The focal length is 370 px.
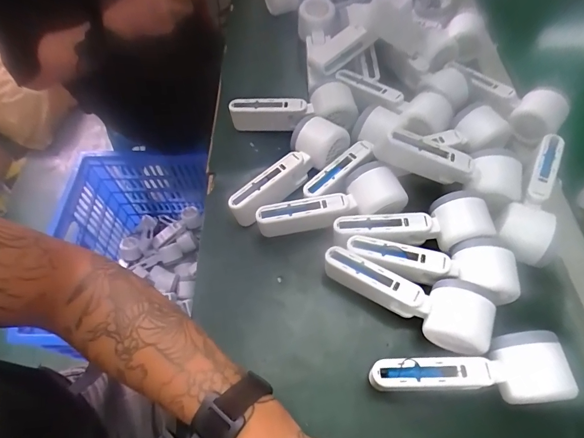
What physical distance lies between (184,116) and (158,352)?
795 mm

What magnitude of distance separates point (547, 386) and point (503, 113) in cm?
32.7

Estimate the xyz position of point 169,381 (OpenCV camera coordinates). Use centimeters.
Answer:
(-9.7, 12.8, 29.0)

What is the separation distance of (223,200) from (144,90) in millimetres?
597

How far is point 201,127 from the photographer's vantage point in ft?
3.335

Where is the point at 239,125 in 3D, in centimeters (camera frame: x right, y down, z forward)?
(-6.9, -12.4, 48.6)

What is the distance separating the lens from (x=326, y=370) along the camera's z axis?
1.184 feet

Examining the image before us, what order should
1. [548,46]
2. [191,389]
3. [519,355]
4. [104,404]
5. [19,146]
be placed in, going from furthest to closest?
[548,46] → [19,146] → [104,404] → [519,355] → [191,389]

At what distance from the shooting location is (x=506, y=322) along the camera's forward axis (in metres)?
0.361

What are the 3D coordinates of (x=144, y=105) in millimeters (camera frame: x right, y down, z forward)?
(-386, -298, 963)

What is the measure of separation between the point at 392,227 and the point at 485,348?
0.139m

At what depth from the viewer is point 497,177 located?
0.401 metres

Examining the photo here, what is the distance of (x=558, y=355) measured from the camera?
30.7 cm

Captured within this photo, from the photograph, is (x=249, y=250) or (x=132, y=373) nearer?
(x=132, y=373)

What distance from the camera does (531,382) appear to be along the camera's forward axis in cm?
30.3

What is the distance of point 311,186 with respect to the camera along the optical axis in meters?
0.412

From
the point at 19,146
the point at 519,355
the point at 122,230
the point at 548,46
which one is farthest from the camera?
the point at 548,46

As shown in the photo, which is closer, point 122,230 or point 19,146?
point 122,230

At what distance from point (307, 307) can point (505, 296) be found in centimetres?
19.3

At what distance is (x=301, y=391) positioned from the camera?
353mm

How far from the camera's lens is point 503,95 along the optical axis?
47.8cm

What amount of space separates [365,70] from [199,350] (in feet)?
1.358

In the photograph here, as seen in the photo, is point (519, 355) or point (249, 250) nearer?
point (519, 355)
